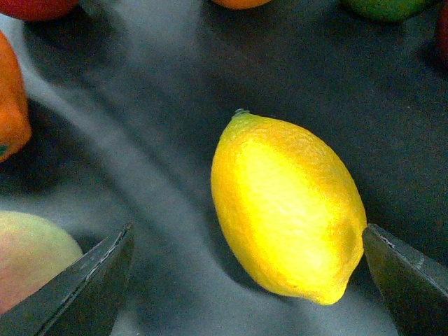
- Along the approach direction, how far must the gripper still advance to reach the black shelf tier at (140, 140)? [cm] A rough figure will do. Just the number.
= 9
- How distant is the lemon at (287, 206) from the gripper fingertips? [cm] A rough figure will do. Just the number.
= 2
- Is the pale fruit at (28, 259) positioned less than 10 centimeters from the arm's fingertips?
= Yes
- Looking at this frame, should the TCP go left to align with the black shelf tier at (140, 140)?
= Yes
